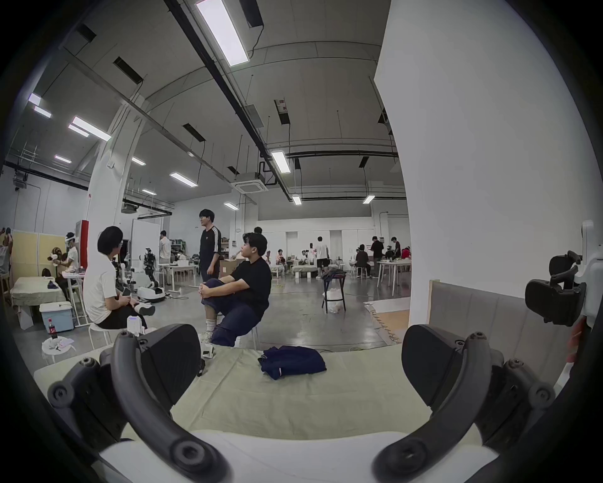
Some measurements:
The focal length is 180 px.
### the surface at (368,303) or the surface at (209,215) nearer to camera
The surface at (368,303) and the surface at (209,215) differ in depth, and the closer of them is the surface at (209,215).

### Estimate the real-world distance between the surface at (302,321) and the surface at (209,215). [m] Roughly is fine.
A straight line from the surface at (302,321) to the surface at (209,215) would be 2.2 m long.

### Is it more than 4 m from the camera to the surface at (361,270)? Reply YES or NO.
YES

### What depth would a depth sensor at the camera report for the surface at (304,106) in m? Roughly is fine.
The z-distance from the camera to the surface at (304,106) is 4.4 m.

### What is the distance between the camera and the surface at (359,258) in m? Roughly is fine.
The scene depth at the surface at (359,258) is 6.7 m.

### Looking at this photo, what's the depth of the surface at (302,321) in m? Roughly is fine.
The surface at (302,321) appears at a camera distance of 2.6 m.

